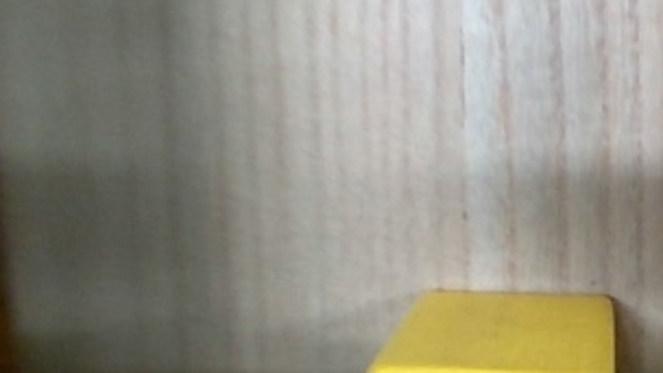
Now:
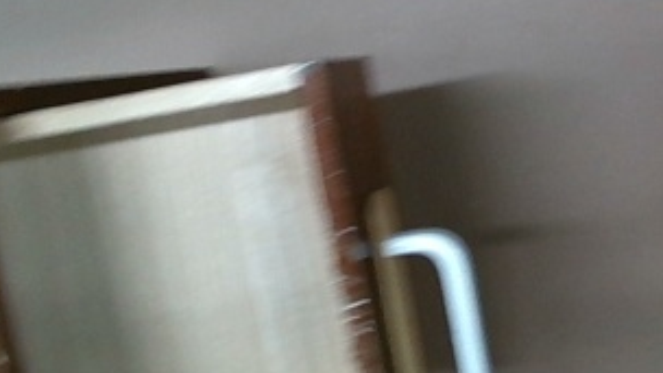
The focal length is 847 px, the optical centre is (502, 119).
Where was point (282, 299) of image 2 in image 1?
[511, 68]
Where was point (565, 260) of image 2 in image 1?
out of view
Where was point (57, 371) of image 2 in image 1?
[47, 149]
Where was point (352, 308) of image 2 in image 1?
out of view
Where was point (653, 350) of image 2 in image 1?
out of view
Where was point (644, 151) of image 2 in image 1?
out of view
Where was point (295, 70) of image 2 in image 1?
out of view
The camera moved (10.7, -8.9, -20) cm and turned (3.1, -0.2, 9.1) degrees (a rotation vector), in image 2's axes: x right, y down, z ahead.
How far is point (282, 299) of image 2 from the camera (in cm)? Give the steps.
Match in image 1: (511, 68)
Lens distortion: small
Corrected for the turn = (511, 68) rotated by (-3.1, 0.2, -9.1) degrees = (509, 113)
Disparity in x = 509 - 282 = 227 px
Pixels from centre = 509 - 502 = 7 px
Depth = (focal length · move right - pixels from centre · move ahead) / disparity = (847 · 10.7 - 7 · (-20)) / 227 = (9062.9 - (-140)) / 227 = 9202.9 / 227 = 40.5 cm
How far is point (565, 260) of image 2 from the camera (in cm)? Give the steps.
Match in image 1: out of view, so can't triangulate
Depth by eye ≈ 50.3 cm
